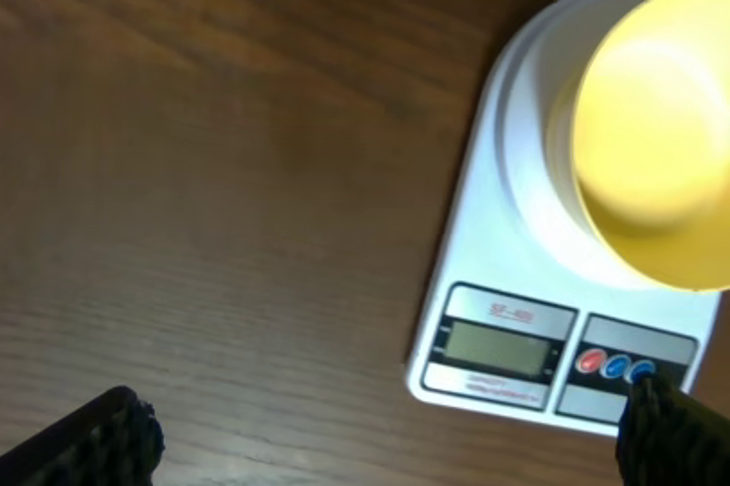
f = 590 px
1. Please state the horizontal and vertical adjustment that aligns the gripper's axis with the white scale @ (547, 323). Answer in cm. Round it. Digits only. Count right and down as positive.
8, 10
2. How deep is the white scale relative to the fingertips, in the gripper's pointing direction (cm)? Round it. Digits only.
16
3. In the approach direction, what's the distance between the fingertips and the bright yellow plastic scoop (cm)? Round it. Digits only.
19
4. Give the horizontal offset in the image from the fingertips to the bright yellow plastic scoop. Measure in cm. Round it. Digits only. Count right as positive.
15
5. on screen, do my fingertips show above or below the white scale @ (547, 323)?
below
